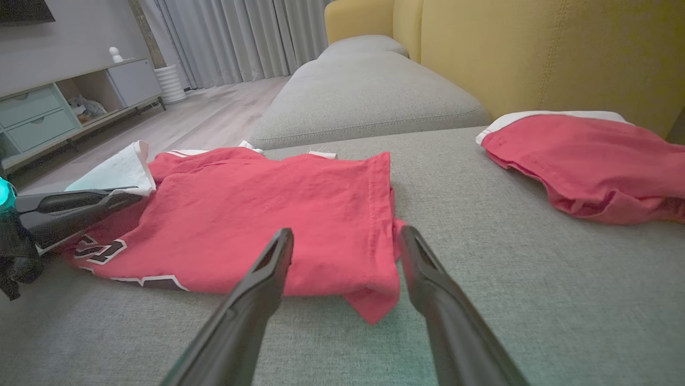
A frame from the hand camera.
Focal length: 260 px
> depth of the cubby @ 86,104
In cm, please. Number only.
201
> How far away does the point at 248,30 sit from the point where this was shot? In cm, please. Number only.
309
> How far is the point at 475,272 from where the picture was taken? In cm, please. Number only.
17
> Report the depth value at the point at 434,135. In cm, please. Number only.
36
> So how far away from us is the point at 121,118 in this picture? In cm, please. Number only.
255
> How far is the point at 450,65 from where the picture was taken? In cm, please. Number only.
88
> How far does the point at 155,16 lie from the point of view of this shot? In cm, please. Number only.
286
